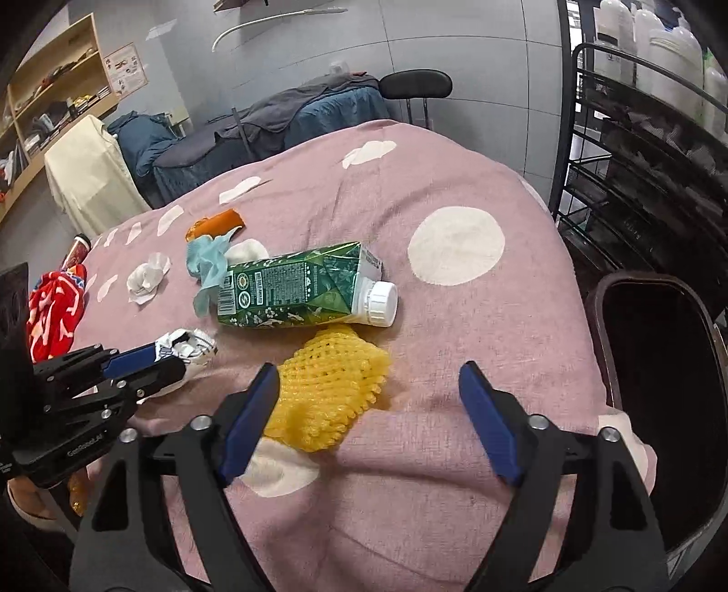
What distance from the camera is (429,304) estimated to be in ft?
0.542

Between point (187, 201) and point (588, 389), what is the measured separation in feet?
1.949

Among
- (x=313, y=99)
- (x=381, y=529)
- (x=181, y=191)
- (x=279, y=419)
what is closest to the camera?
(x=381, y=529)

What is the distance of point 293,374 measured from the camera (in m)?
0.155

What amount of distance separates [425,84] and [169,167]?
58.41 inches

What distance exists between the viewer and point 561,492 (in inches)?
2.74

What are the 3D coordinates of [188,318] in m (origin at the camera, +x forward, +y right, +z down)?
(0.218, -0.166, 0.023)

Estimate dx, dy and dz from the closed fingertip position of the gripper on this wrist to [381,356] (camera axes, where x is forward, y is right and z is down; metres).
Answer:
(0.005, 0.005, -0.006)

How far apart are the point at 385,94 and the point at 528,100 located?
0.591 meters

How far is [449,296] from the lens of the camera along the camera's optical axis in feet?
0.530

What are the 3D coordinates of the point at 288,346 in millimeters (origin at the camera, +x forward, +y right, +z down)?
(206, -61, 40)

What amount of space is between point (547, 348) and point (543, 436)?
7.2 cm

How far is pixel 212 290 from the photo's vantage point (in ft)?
0.610

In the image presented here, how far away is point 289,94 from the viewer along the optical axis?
75.9cm

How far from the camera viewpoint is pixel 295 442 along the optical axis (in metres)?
0.113

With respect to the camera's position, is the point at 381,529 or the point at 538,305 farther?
the point at 538,305

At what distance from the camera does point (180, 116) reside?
1843 millimetres

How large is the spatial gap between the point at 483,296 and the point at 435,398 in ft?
0.217

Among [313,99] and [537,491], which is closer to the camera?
[537,491]

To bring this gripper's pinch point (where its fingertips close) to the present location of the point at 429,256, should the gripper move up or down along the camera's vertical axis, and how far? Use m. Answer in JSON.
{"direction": "up", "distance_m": 0.062}

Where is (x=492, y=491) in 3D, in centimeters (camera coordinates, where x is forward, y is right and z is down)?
(7.8, 4.6, 7.3)

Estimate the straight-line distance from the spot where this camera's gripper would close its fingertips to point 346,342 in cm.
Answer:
3.1

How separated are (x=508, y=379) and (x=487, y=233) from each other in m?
0.104

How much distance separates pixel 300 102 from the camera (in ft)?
2.398

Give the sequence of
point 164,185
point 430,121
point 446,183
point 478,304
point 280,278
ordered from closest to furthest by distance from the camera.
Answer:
point 478,304
point 280,278
point 446,183
point 430,121
point 164,185

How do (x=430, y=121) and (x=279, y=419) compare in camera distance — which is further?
(x=430, y=121)

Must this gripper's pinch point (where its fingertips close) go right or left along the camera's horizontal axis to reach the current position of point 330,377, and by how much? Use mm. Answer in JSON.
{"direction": "left", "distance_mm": 21}
